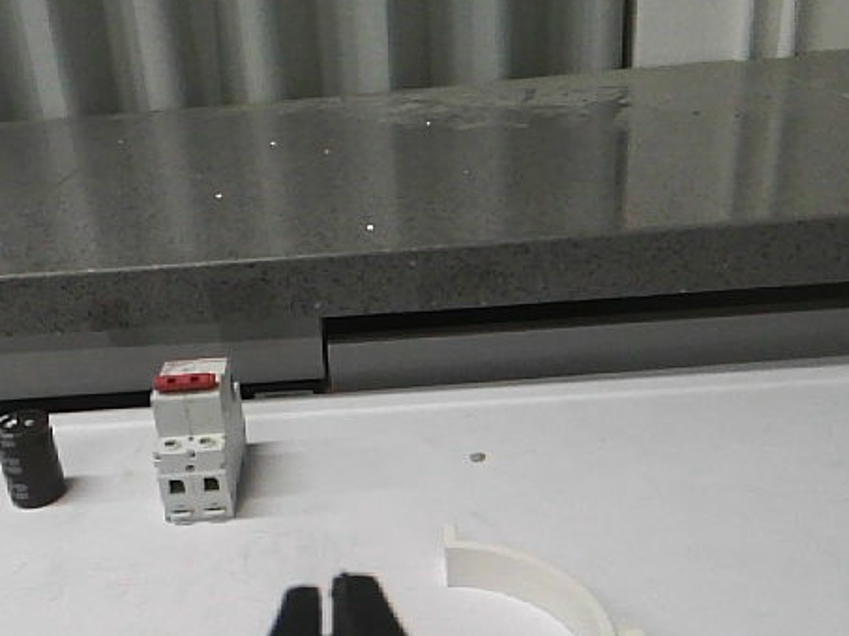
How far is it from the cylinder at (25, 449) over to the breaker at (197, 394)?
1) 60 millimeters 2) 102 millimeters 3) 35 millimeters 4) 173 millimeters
2) 102 millimeters

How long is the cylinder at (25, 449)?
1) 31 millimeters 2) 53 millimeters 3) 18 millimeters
2) 53 millimeters

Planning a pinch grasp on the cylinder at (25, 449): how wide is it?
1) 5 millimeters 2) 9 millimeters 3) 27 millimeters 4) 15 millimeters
3) 27 millimeters

